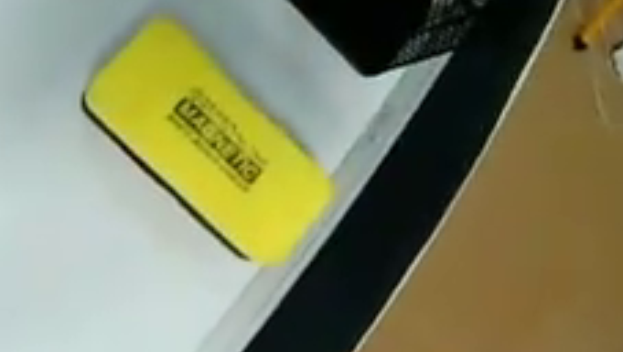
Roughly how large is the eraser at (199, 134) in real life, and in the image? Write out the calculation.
Actual span: about 11.2 cm
Edges: (116, 50), (302, 237)
Span in the image = sqrt((302 - 116)^2 + (237 - 50)^2) = 264 px
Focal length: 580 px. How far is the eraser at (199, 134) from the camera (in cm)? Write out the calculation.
Distance from the camera = focal length * actual span / span in the image = 580 * 11.2 / 264 = 24.6 cm
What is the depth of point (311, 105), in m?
0.29
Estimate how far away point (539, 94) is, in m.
1.43
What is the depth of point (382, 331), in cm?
118.9
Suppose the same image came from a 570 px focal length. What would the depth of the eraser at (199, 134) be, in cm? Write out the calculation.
Distance from the camera = focal length * actual span / span in the image = 570 * 11.2 / 264 = 24.2 cm
